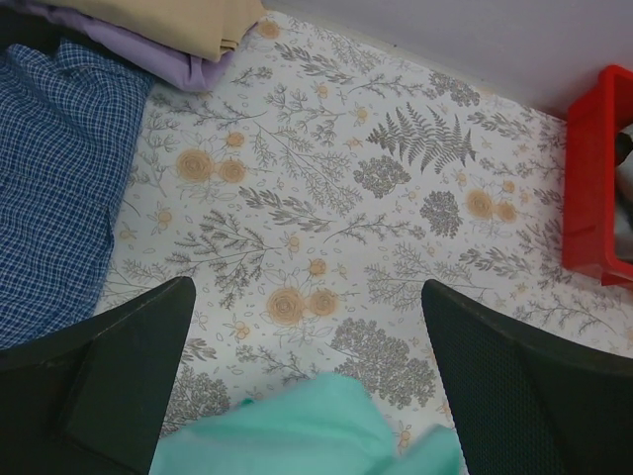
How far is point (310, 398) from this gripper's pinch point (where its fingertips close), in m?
0.201

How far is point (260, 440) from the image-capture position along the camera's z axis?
291mm

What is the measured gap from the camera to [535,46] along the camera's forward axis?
1.675 ft

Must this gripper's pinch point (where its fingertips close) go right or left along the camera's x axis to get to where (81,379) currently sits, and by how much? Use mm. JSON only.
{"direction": "left", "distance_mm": 45}

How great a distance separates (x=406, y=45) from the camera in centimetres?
54.5

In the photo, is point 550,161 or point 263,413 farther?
point 550,161

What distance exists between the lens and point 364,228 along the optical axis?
0.456 m

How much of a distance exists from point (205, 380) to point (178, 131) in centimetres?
26.7

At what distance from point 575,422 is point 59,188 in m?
0.399

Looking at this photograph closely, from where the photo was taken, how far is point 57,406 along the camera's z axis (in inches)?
2.82

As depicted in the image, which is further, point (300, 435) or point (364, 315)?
point (364, 315)

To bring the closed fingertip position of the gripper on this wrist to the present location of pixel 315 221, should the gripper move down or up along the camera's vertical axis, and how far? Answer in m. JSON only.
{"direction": "up", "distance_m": 0.041}

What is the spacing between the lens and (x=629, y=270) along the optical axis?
43.5cm

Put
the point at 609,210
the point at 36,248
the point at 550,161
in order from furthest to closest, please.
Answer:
the point at 550,161, the point at 609,210, the point at 36,248

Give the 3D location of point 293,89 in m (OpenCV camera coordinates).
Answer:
(-0.019, -0.187, 0.478)

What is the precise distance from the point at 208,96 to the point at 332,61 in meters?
0.171

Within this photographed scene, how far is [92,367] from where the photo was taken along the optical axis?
8.3 cm

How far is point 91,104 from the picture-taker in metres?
0.363

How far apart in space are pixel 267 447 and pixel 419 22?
53.2cm

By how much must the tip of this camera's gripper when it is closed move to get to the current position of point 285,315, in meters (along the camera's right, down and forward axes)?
(-0.023, 0.060, 0.260)

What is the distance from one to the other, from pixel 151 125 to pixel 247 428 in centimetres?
32.5

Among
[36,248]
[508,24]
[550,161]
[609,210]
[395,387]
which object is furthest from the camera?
[550,161]

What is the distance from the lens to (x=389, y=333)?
43.2 centimetres

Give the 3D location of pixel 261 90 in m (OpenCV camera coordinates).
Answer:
(-0.057, -0.182, 0.467)

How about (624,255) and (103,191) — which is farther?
(624,255)

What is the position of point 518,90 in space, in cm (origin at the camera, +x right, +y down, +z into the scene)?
(31.3, -22.4, 57.2)

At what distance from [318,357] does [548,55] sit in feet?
1.648
